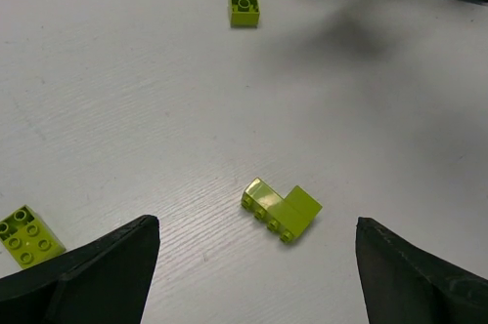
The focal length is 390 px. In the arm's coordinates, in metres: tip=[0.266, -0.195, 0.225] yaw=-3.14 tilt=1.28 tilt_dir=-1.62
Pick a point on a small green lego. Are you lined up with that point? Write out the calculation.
Small green lego: pixel (23, 232)
Spot straight below the gripper: (221, 289)
Gap right in the picture ~ -0.167 m
Gap up in the picture ~ 0.038 m
Picture right, in the arm's axes = (cos(yaw), sin(yaw)) = (cos(-3.14), sin(-3.14)) = (-1.000, -0.002)
Picture up, in the arm's axes = (-sin(yaw), cos(yaw)) = (0.002, -1.000)
Move = gap right * picture right + gap up * picture up = -0.167 * (-1.000, -0.002) + 0.038 * (0.002, -1.000) = (0.167, -0.038) m
Goal = tip + move = (0.266, -0.195) + (0.167, -0.038) = (0.433, -0.233) m
Length of the move = sqrt(0.167**2 + (-0.038)**2) = 0.171 m
Lined up (within 0.02 m)? 0.171 >= 0.02, so no
